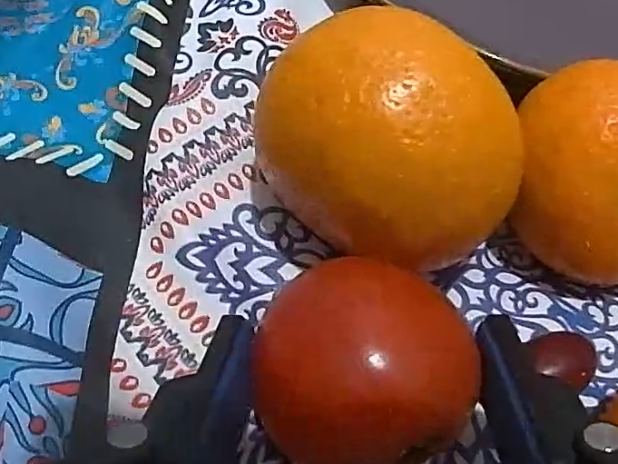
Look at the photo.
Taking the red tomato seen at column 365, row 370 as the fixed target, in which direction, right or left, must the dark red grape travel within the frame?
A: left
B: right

A

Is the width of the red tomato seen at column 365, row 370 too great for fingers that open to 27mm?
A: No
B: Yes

B

